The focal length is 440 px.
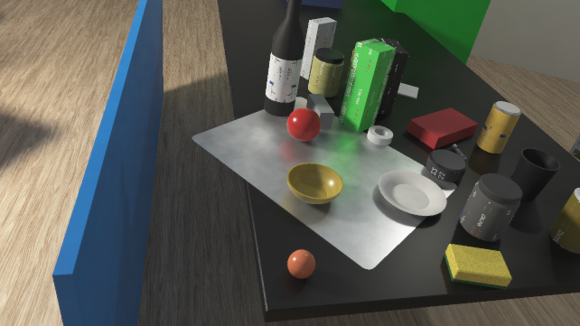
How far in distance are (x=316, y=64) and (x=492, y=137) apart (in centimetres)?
48.4

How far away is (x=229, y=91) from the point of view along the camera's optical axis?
7.968 ft

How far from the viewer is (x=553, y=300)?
153.7 centimetres

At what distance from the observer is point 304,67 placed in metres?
1.26

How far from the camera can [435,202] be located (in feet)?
2.86

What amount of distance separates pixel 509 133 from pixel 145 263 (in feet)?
3.73

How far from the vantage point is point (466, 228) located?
82.3 cm

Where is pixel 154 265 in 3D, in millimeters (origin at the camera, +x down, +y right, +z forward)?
(321, -429, 1428)

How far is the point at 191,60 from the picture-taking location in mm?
2684

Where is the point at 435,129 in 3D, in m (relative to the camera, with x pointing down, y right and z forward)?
(-0.084, 0.363, 1.072)

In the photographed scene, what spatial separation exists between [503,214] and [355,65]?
457 mm

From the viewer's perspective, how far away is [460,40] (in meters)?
2.19

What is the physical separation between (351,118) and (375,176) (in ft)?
0.63

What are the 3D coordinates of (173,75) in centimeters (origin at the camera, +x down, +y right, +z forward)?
(-49.9, -66.0, 248.6)

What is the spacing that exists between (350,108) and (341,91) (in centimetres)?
20.2

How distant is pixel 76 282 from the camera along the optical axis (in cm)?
52.7

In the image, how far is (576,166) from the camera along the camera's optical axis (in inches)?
43.14
